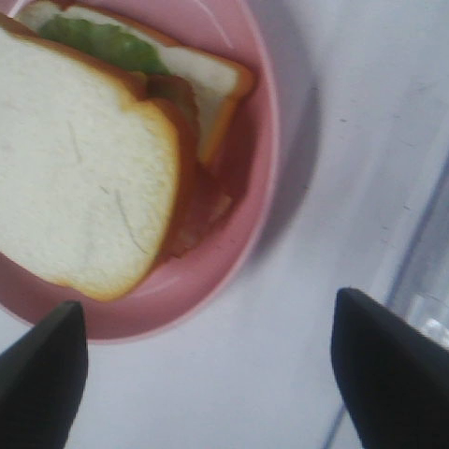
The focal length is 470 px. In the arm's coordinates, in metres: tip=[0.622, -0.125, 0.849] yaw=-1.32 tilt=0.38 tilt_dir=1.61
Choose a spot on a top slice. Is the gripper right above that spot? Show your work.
Top slice: at (50, 144)
Going straight down, the gripper lands at: (280, 213)
Offset right in the picture ≈ -0.092 m
Offset up in the picture ≈ 0.032 m
Picture right, in the arm's axes = (cos(yaw), sin(yaw)) = (cos(-1.32), sin(-1.32)) = (0.248, -0.969)
Picture up, in the arm's axes = (-sin(yaw), cos(yaw)) = (0.969, 0.248)
Move = offset right × picture right + offset up × picture up = -0.092 × (0.248, -0.969) + 0.032 × (0.969, 0.248) = (0.008, 0.097) m
Goal = tip + move = (0.622, -0.125) + (0.008, 0.097) = (0.630, -0.028) m
Distance to move = √(0.008² + 0.097²) = 0.097 m
Lined up (within 0.02 m)? 0.097 ≥ 0.02, so no
